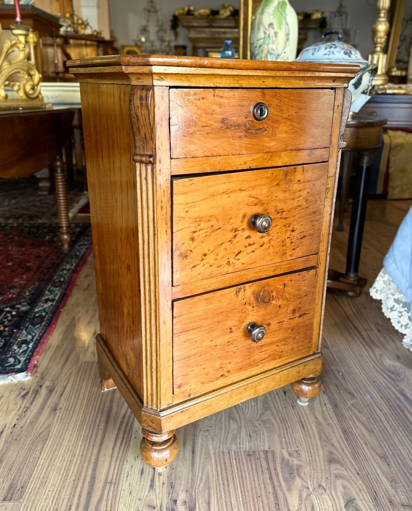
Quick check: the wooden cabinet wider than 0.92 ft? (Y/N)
Y

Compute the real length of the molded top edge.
1.7 ft

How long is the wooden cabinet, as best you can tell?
2.8 ft

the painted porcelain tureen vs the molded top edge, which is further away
The painted porcelain tureen

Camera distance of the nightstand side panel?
4.7 ft

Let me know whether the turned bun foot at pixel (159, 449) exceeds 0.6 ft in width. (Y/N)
N

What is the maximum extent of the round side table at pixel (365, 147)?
1.9 ft

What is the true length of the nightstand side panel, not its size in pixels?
2.2 ft

